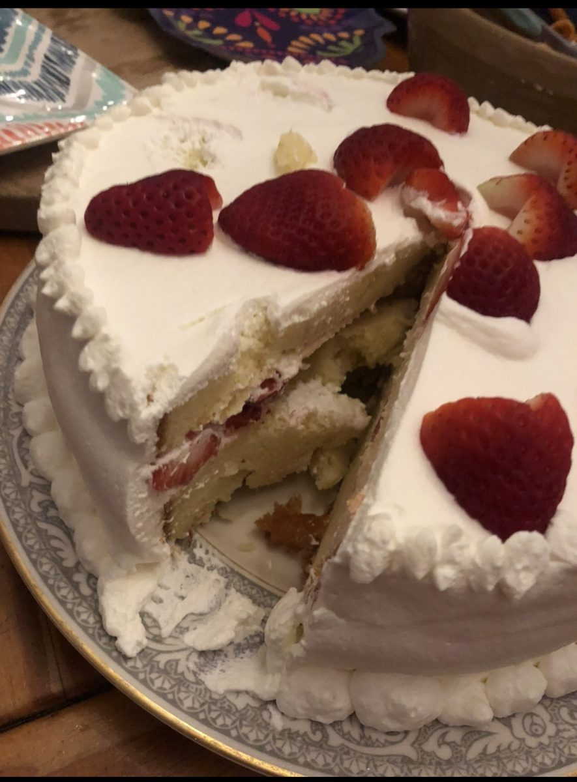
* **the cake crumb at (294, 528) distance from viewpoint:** 29.8 centimeters
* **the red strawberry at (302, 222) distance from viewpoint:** 27.4 centimeters
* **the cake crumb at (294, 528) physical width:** 1.8 centimeters
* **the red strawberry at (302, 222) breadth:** 2.7 centimeters
